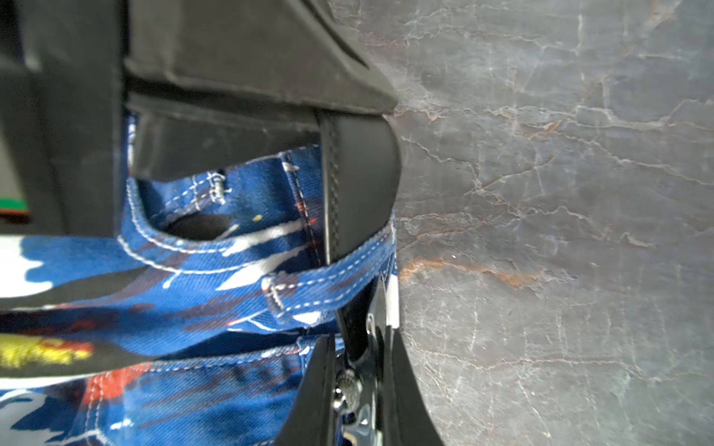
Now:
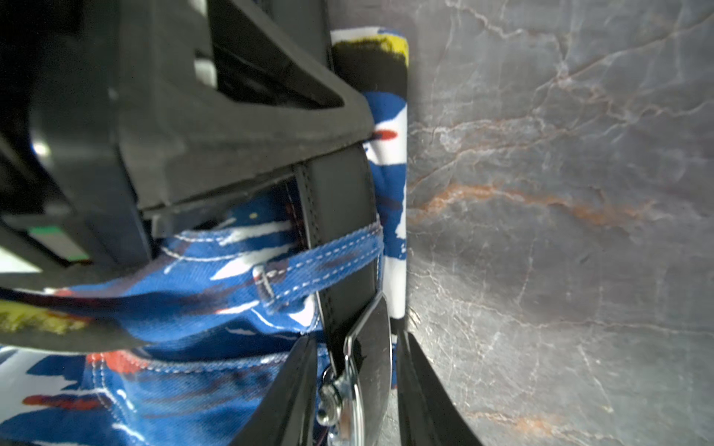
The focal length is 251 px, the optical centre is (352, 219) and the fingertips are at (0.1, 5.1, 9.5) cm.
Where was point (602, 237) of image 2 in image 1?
[519, 295]
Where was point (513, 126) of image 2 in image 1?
[452, 218]
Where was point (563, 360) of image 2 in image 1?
[509, 395]
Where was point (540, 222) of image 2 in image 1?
[478, 285]
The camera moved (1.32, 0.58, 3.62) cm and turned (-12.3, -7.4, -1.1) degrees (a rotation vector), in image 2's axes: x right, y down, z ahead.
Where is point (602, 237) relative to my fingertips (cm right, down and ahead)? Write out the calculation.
Match in image 1: (519, 295)
Lens distortion: small
Corrected for the turn = (519, 295) rotated by (12.3, 7.4, 1.1) degrees = (560, 247)
Shift in x = 560 - 602 = -42 px
Pixels from centre = 560 - 352 = 208 px
Depth = (focal length · move right - pixels from centre · move ahead) / shift = (251 · 1.32 - 208 · 3.62) / (-42) = (331.32 - 752.96) / (-42) = -421.64 / (-42) = 10.0 cm
Right of the camera = (x - centre x) · depth / focal length = (602 - 352) · 10.0 / 251 = 10.0 cm
Down from the camera = (y - centre y) · depth / focal length = (237 - 219) · 10.0 / 251 = 0.7 cm
Offset = (right, down, depth) - fingertips = (10.0, 0.7, 10.0) - (0.1, 5.1, 9.5) = (9.9, -4.4, 0.5) cm
Between the fingers? no
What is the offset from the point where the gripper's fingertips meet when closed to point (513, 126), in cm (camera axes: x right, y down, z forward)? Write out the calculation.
Match in image 1: (452, 218)
Lens distortion: small, but non-square pixels can throw off triangulation
Depth ≈ 10.9 cm
Right of the camera ≈ 7.0 cm
Down from the camera ≈ -3.8 cm
Offset = (right, down, depth) - fingertips = (7.0, -3.8, 10.9) - (0.1, 5.1, 9.5) = (6.9, -8.9, 1.4) cm
Between the fingers? no
